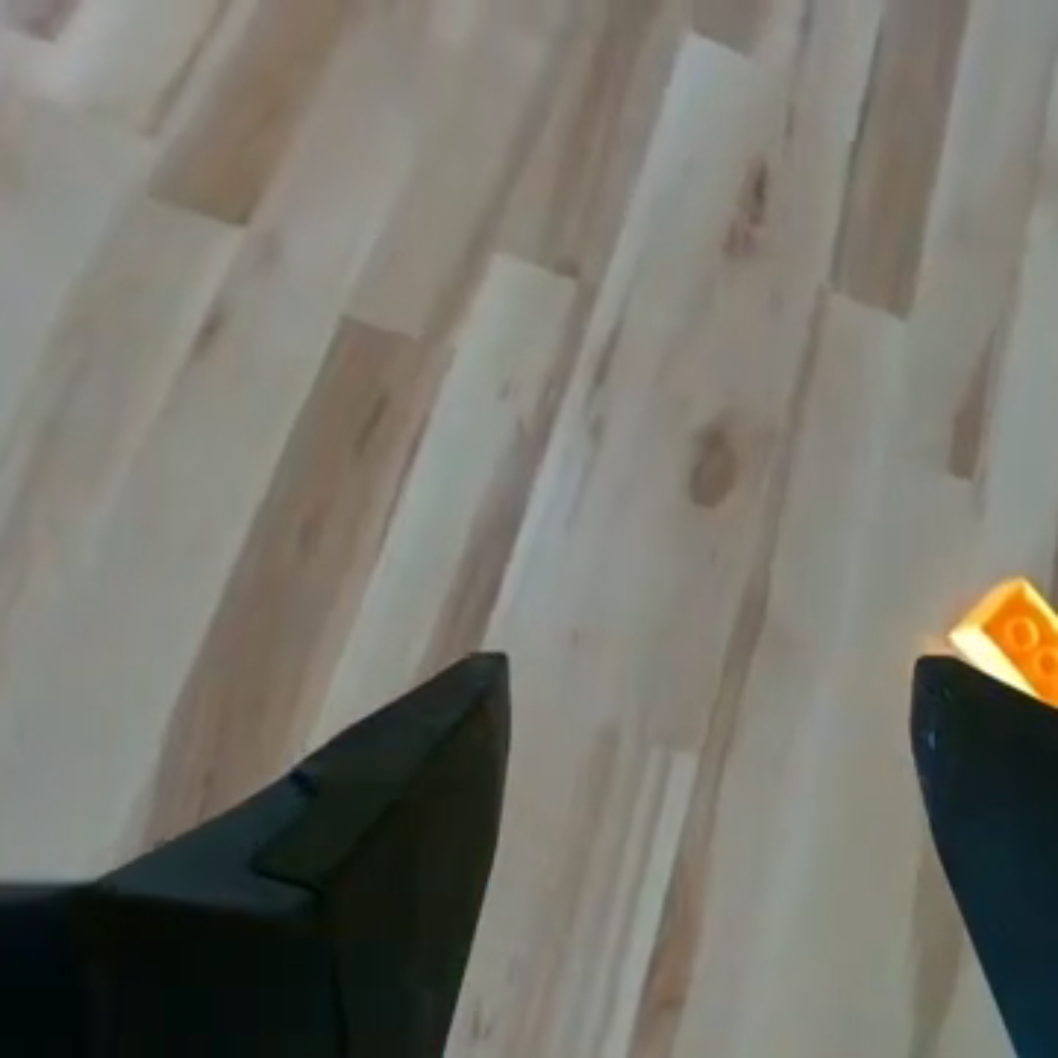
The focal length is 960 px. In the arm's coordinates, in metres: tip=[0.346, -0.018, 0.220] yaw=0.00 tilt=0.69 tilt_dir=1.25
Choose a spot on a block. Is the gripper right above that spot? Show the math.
Block: pixel (1038, 653)
Where the gripper would land: (505, 791)
Offset right in the picture ≈ 0.208 m
Offset up in the picture ≈ 0.053 m
Picture right, in the arm's axes = (cos(yaw), sin(yaw)) = (cos(0.00), sin(0.00)) = (1.000, 0.000)
Picture up, in the arm's axes = (-sin(yaw), cos(yaw)) = (0.000, 1.000)
Move = offset right * picture right + offset up * picture up = 0.208 * (1.000, 0.000) + 0.053 * (0.000, 1.000) = (0.208, 0.053) m
Goal = tip + move = (0.346, -0.018) + (0.208, 0.053) = (0.554, 0.035) m
Length of the move = sqrt(0.208^2 + 0.053^2) = 0.215 m
Lined up (within 0.02 m)? 0.215 >= 0.02, so no
